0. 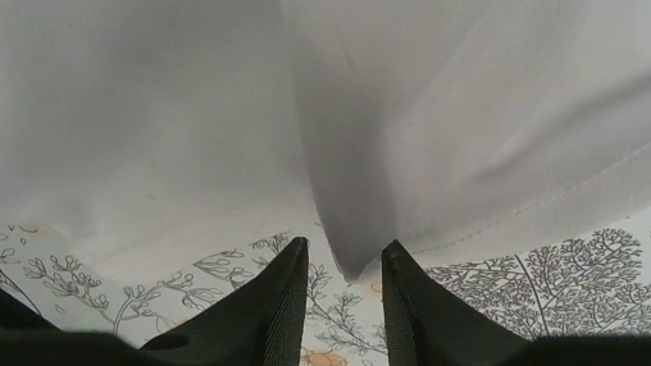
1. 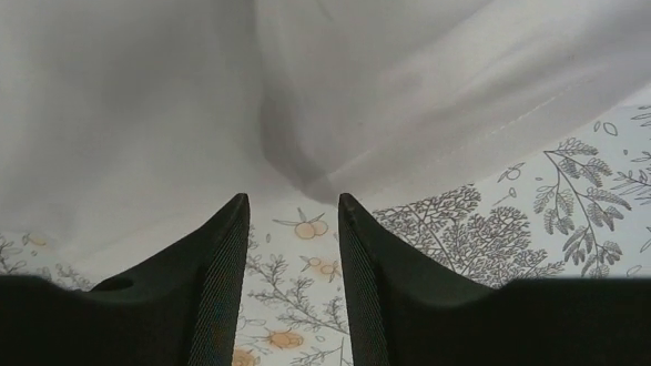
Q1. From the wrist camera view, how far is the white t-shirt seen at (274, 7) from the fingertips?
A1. 0.064 metres.

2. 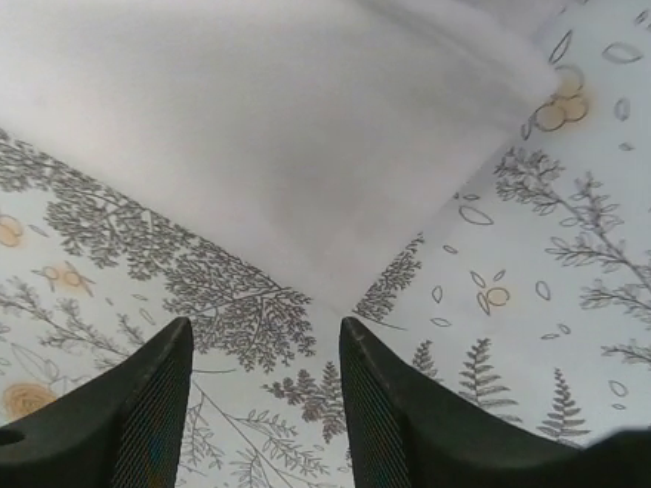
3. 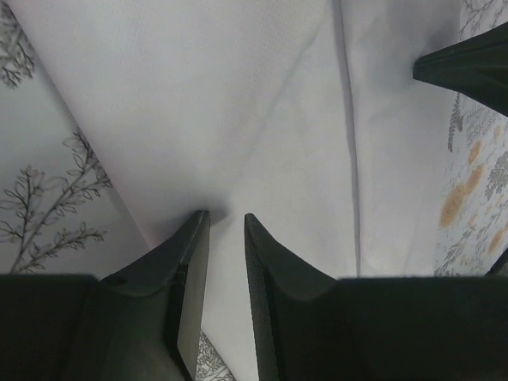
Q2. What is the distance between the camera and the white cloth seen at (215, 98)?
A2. 0.133 metres.

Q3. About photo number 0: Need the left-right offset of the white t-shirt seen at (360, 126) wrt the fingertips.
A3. Right by 0.005 metres.

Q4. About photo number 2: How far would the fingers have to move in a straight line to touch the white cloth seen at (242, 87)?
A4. 0.072 metres.

